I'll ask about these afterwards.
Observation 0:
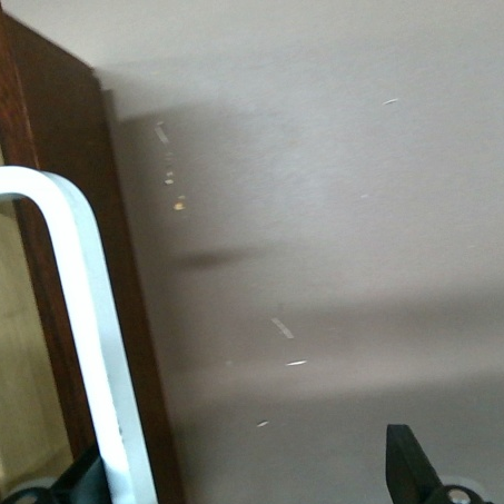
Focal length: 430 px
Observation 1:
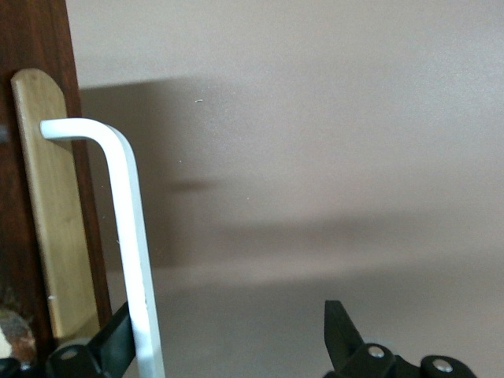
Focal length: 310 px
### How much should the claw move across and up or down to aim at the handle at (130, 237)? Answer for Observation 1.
4.1 cm to the left / 4.7 cm up.

